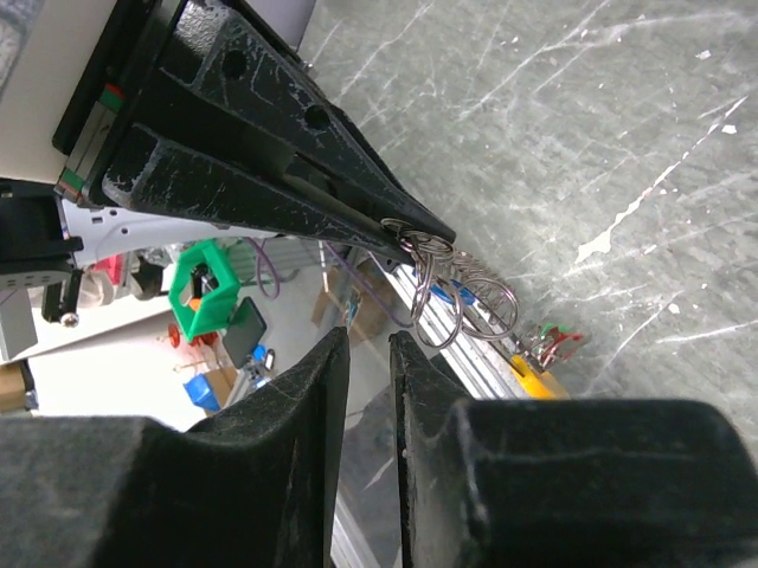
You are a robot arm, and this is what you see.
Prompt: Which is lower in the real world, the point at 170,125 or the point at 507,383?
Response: the point at 507,383

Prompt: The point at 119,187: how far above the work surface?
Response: approximately 393 mm

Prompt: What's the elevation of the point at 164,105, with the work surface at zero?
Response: approximately 382 mm

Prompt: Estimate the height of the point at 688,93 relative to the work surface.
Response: approximately 0 mm

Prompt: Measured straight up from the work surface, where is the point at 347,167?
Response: approximately 326 mm

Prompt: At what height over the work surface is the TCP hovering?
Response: approximately 331 mm

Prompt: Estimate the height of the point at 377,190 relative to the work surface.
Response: approximately 314 mm

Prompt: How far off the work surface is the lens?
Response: approximately 429 mm

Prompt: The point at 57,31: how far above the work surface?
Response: approximately 402 mm

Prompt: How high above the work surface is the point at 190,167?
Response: approximately 377 mm

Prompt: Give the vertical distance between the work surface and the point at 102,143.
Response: approximately 395 mm

